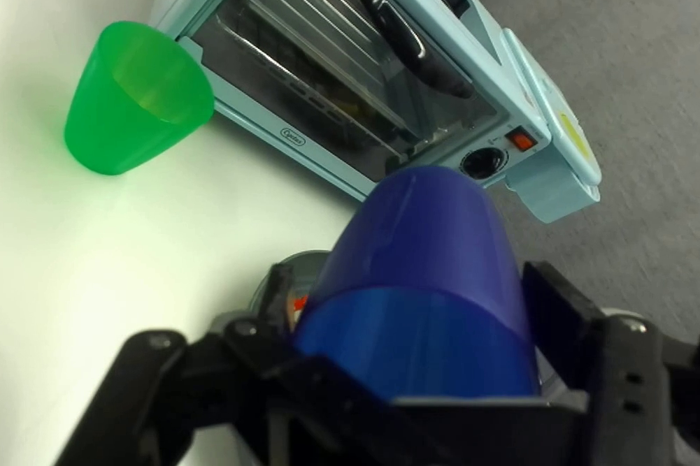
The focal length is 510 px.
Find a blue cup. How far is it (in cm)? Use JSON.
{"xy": [419, 280], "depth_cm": 13.1}
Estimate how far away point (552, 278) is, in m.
0.147
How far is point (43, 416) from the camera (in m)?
0.249
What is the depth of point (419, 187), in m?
0.176
